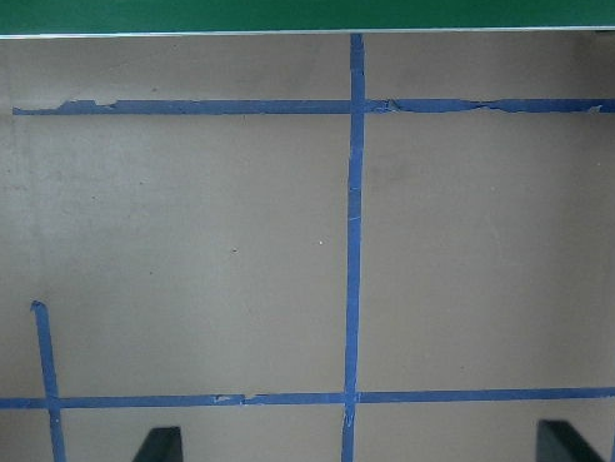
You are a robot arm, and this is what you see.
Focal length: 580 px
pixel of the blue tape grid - (x=353, y=238)
